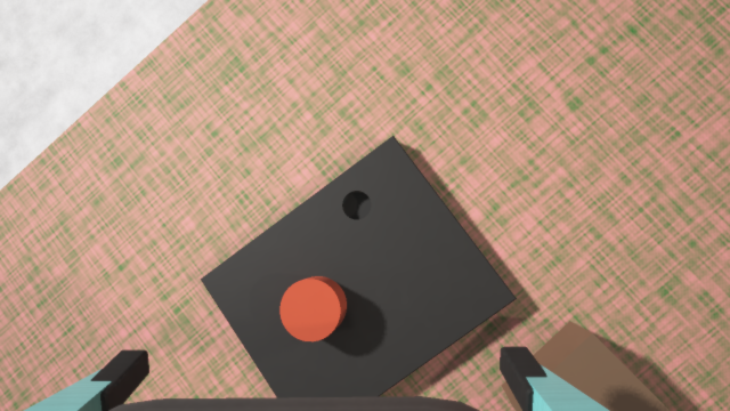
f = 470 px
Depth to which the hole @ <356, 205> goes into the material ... 0.5 cm
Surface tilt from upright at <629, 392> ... 90°
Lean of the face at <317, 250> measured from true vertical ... 90°
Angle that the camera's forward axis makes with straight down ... 9°
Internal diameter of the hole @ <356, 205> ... 1.1 cm
